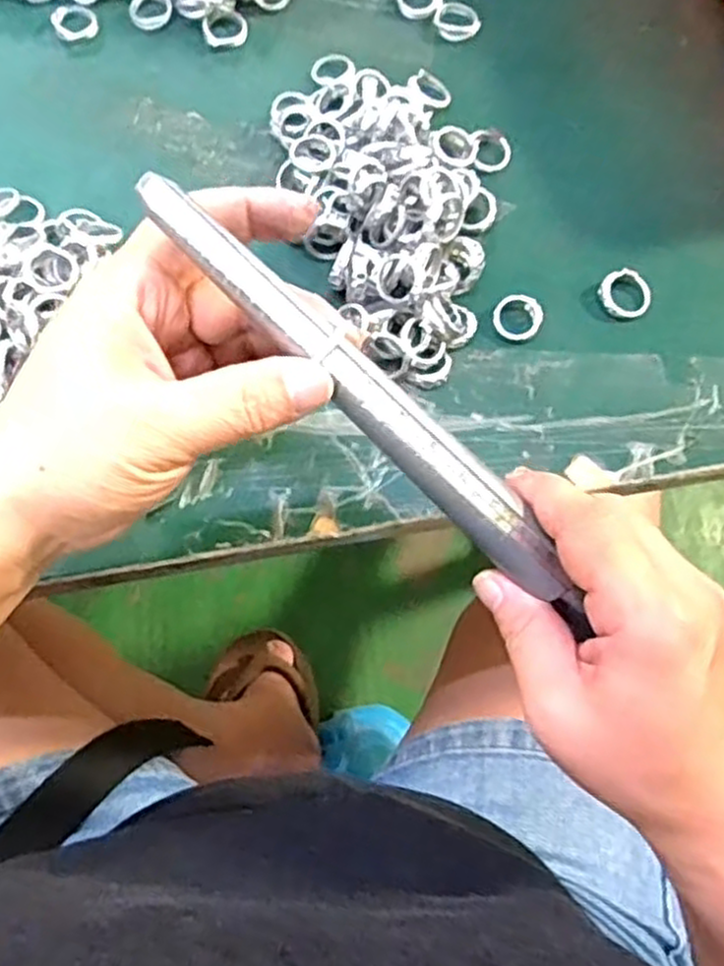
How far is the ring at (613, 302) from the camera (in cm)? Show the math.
Edges: (596, 294), (652, 294)
Physical size ~ 2.5 cm
Size in pixels = 652 - 596 = 56 px
Focal length ~ 760 px
Distance from the camera = focal length * physical size / size in pixels = 760 * 2.5 / 56 = 33.9 cm
